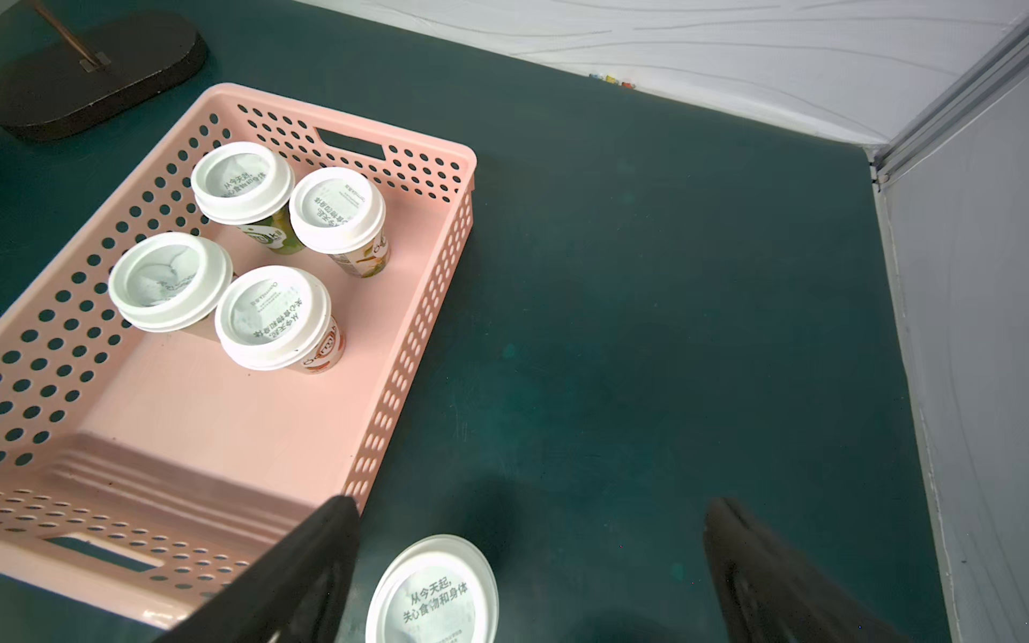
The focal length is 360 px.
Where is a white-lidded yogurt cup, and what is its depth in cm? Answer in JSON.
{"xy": [276, 327], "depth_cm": 25.9}
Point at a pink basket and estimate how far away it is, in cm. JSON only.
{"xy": [173, 456], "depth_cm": 28.6}
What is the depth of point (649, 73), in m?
0.489
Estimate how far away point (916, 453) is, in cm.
33.3
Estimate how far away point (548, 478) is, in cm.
30.2
